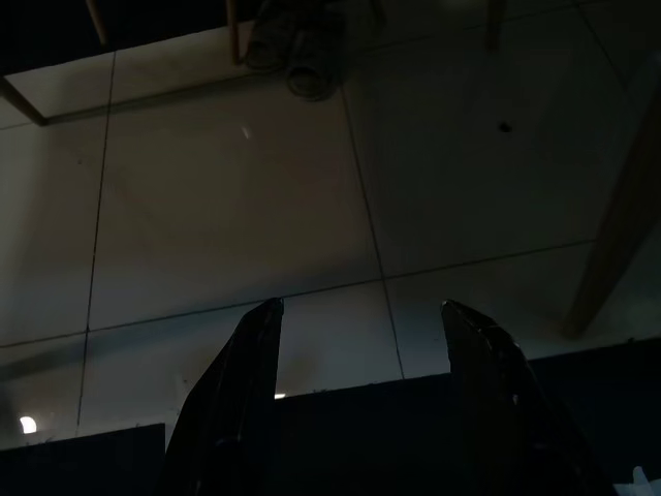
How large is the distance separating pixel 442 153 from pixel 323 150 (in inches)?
9.89

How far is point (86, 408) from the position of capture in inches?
28.60

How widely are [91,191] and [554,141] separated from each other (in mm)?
969

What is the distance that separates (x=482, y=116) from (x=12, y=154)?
1044mm

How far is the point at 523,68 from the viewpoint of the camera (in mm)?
916

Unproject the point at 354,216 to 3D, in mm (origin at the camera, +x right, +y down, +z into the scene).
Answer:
(41, -61, 838)

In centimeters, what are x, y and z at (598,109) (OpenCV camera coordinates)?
(55.5, -29.0, 87.8)

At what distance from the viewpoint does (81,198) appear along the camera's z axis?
89.0 cm

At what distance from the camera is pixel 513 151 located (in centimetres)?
86.2

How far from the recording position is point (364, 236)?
82.0 centimetres

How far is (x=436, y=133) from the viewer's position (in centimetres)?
88.6

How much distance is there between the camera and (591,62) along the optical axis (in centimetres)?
91.7

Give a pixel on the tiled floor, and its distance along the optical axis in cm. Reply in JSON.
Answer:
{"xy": [227, 196], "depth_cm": 86.9}

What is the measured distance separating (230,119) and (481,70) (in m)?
0.562

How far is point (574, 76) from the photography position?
0.896 metres
